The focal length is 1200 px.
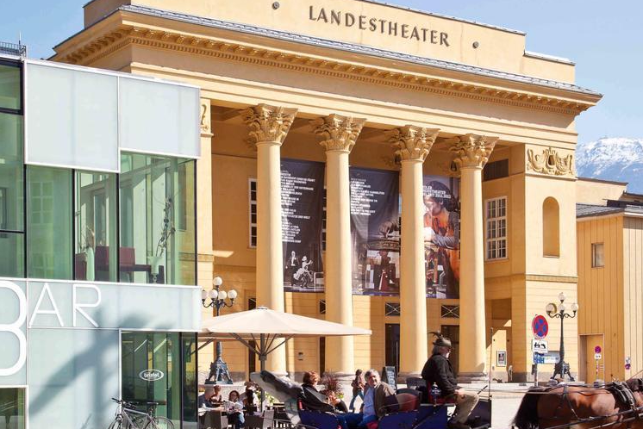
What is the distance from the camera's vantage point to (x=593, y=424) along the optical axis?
52.7 feet

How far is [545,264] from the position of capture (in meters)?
54.3

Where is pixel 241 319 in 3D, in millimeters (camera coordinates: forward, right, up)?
(26433, -1763, -2316)

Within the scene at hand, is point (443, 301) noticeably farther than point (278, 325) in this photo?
Yes

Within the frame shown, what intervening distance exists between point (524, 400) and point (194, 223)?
452 inches

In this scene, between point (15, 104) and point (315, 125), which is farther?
point (315, 125)

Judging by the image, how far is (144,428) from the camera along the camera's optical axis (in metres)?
24.3

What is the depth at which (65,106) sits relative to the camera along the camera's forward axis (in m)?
24.2

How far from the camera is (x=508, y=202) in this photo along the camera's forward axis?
5495cm

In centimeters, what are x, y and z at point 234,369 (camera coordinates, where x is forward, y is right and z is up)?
(4726, -346, -612)

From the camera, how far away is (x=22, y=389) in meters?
23.0

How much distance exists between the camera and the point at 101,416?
23864mm

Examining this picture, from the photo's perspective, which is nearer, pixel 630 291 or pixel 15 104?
pixel 15 104

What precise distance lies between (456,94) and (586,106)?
23.7 ft

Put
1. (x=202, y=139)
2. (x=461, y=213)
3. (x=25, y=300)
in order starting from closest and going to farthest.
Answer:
(x=25, y=300) < (x=202, y=139) < (x=461, y=213)

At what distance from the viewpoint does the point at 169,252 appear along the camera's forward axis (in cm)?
2552

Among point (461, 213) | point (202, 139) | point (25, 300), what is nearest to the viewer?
point (25, 300)

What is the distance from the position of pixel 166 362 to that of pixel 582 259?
3837 cm

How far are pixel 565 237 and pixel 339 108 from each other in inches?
536

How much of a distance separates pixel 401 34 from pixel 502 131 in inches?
263

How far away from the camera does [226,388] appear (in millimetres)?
37589

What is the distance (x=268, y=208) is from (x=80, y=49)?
30.4 feet

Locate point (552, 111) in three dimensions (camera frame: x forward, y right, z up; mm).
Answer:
(54748, 10470, 4679)
